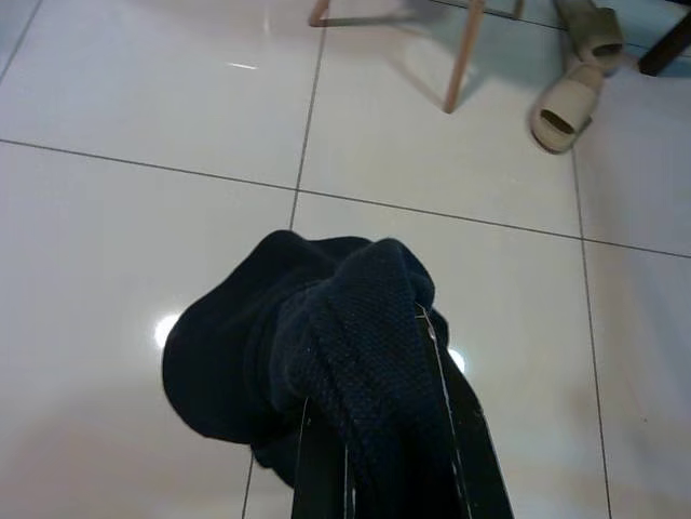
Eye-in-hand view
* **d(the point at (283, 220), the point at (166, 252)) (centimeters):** 21.3
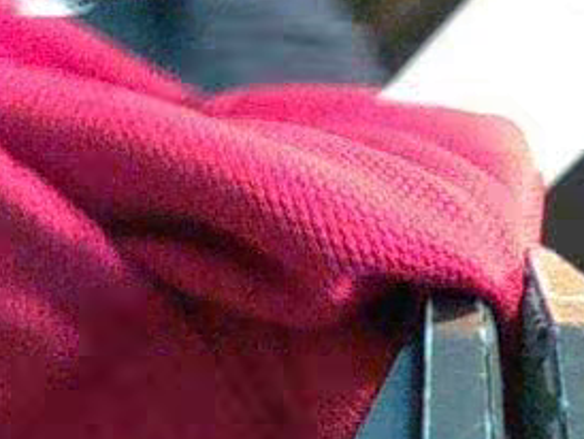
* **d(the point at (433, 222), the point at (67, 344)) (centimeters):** 4.6
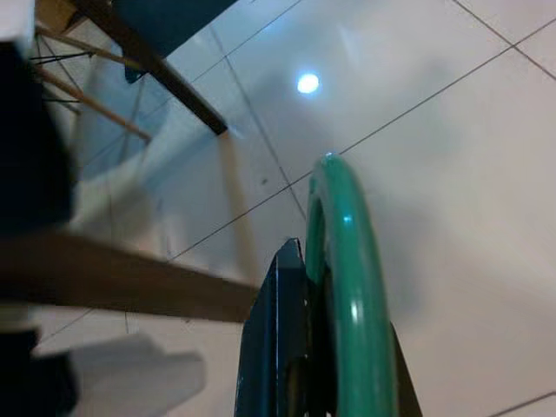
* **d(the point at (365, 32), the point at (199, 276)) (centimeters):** 78.4
